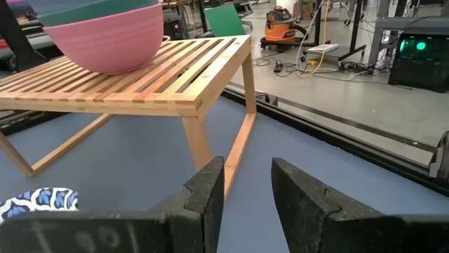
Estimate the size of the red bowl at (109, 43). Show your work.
True span ≈ 12.5 cm
Edges: (64, 54), (162, 34)
Apparent span = √((162 - 64)² + (54 - 34)²) = 100 px
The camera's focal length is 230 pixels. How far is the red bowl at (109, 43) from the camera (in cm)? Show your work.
Depth = focal length × true span / apparent span = 230 × 12.5 / 100 = 28.8 cm
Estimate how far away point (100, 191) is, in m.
0.368
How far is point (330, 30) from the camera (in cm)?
349.5
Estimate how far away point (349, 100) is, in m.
1.943
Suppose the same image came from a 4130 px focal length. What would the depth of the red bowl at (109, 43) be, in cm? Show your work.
Depth = focal length × true span / apparent span = 4130 × 12.5 / 100 = 516.2 cm
